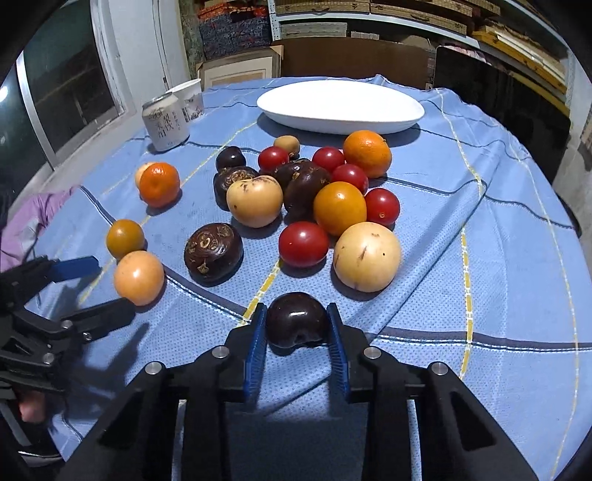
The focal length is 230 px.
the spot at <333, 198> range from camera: 14.3cm
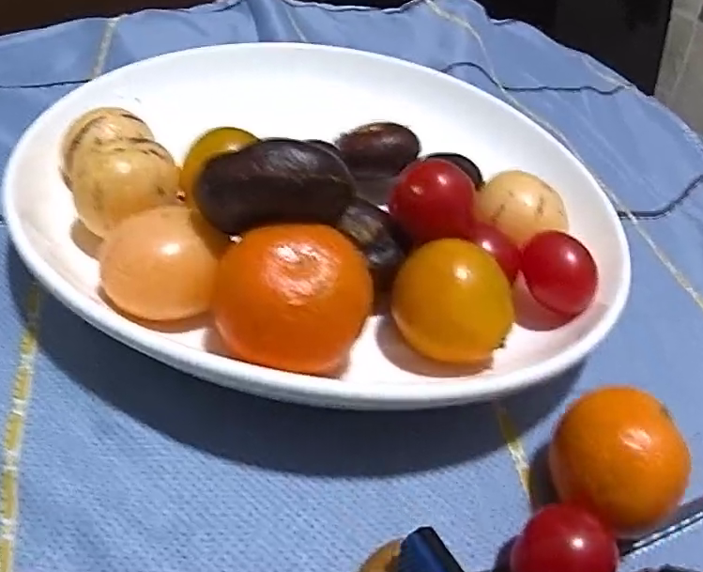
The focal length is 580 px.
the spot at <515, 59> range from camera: 49.4cm
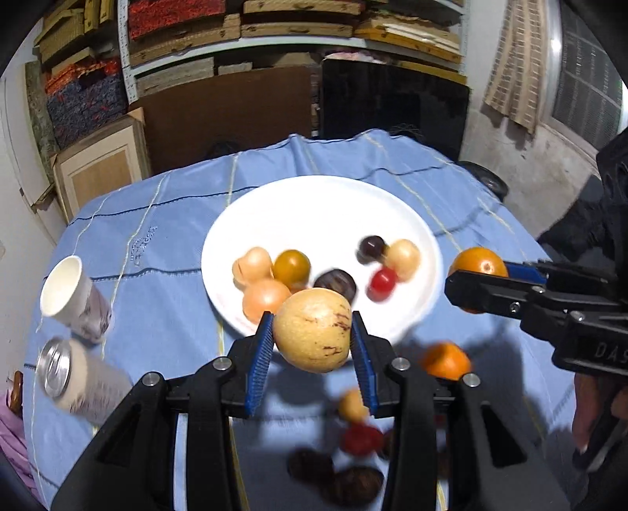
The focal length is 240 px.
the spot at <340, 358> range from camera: 10.2cm
